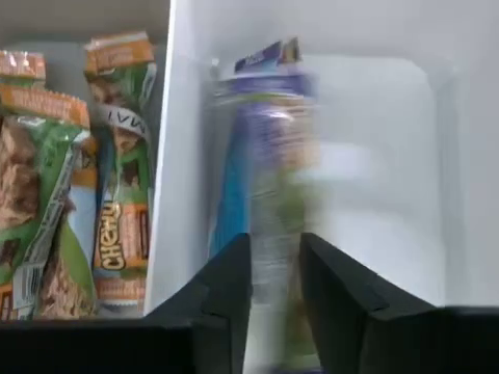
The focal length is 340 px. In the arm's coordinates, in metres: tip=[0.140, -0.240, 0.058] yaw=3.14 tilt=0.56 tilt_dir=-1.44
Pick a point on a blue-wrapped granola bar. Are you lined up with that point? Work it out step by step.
Blue-wrapped granola bar: pixel (262, 156)
Where the gripper would land: (275, 246)
Error right in the image ≈ -0.004 m
Error up in the image ≈ 0.029 m
Image right, in the arm's axes = (cos(yaw), sin(yaw)) = (cos(3.14), sin(3.14)) = (-1.000, 0.002)
Image up, in the arm's axes = (-sin(yaw), cos(yaw)) = (-0.002, -1.000)
Move = error right · image right + error up · image up = -0.004 · (-1.000, 0.002) + 0.029 · (-0.002, -1.000) = (0.004, -0.029) m
Goal = tip + move = (0.140, -0.240) + (0.004, -0.029) = (0.144, -0.269) m
Length of the move = √(0.004² + (-0.029)²) = 0.029 m
Lined up (within 0.02 m)? 0.029 ≥ 0.02, so no
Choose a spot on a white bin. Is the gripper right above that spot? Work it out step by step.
White bin: pixel (383, 165)
Where the gripper would land: (275, 246)
Error right in the image ≈ 0.058 m
Error up in the image ≈ 0.043 m
Image right, in the arm's axes = (cos(yaw), sin(yaw)) = (cos(3.14), sin(3.14)) = (-1.000, 0.002)
Image up, in the arm's axes = (-sin(yaw), cos(yaw)) = (-0.002, -1.000)
Move = error right · image right + error up · image up = 0.058 · (-1.000, 0.002) + 0.043 · (-0.002, -1.000) = (-0.058, -0.043) m
Goal = tip + move = (0.140, -0.240) + (-0.058, -0.043) = (0.082, -0.283) m
Length of the move = √((-0.058)² + (-0.043)²) = 0.072 m
Lined up (within 0.02 m)? 0.072 ≥ 0.02, so no
